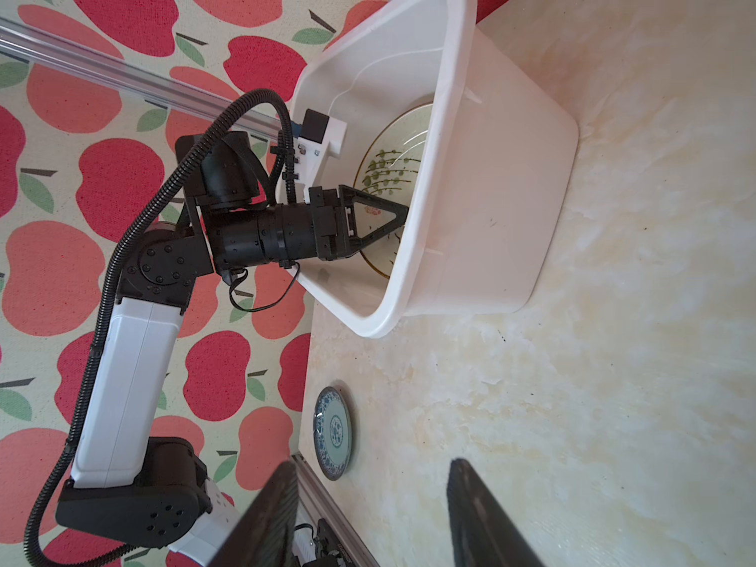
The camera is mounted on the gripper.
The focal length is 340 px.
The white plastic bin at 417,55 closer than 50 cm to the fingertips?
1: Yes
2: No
1
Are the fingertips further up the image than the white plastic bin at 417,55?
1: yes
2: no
2
